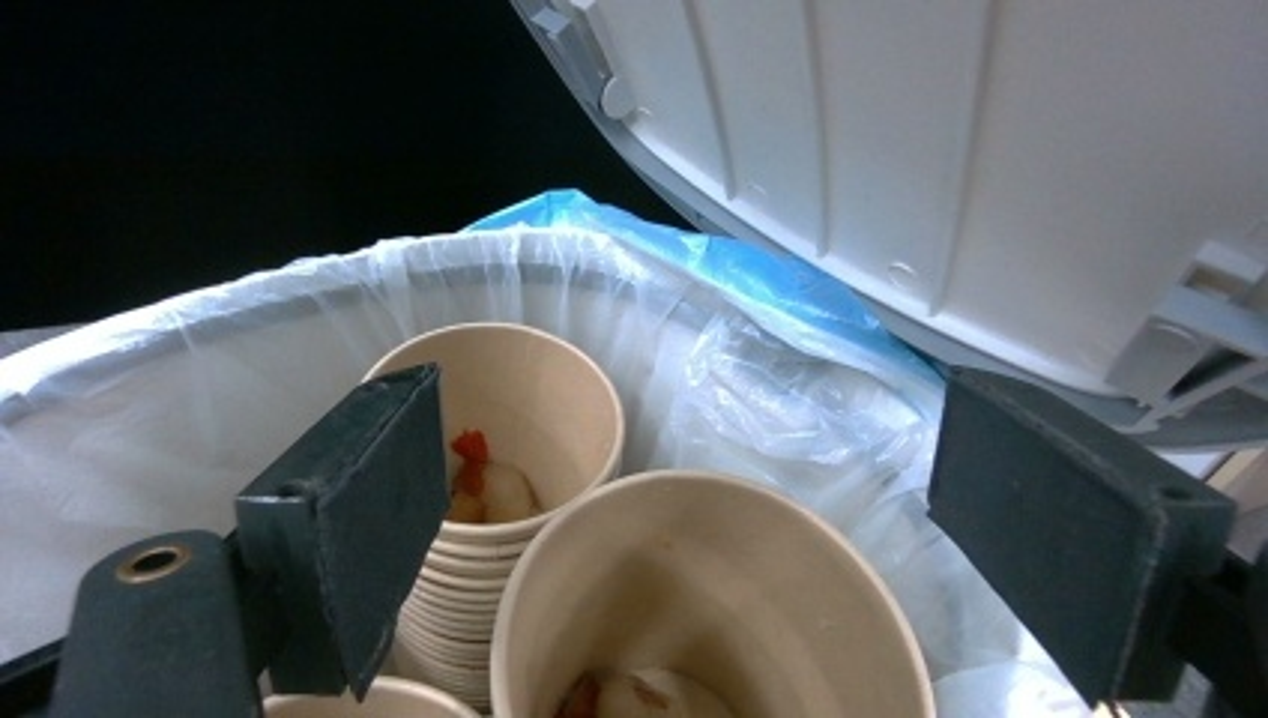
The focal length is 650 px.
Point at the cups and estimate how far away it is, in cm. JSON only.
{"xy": [704, 596], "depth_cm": 15.3}
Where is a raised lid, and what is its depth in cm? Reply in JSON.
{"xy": [958, 166], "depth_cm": 11.2}
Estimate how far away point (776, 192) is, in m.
0.165
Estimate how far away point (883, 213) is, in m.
0.139
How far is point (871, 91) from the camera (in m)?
0.115
